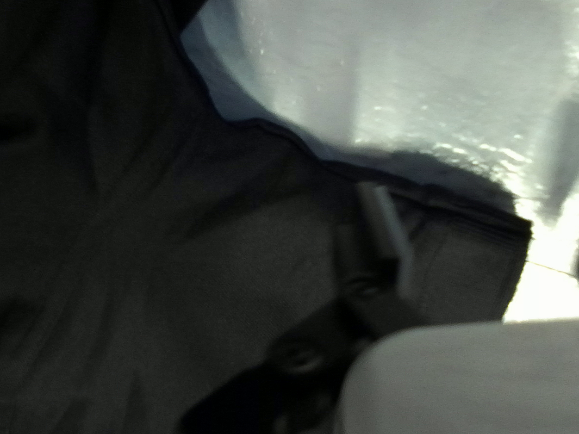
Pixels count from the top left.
What distance separates the sleeve near [466, 265] from the camera in inches?
Answer: 6.7 inches
Which is at less depth: pixel [315, 368] or pixel [522, 162]?
Answer: Pixel [315, 368]
If I'm looking through this camera, how far away is pixel [310, 243] in inches?
Answer: 6.9 inches
Is pixel [72, 58] nearer the camera than pixel [177, 381], or is it the reverse?
Answer: Pixel [72, 58]
Estimate, in the real 3D scene, the distance from the sleeve near [466, 265] to pixel [522, 162]. Give it in inches.
Answer: 1.5 inches
Is pixel [308, 120] out past 12 inches from the camera?
Answer: No
Give me the depth of pixel [255, 217]. Give it in inches.
Answer: 6.8 inches
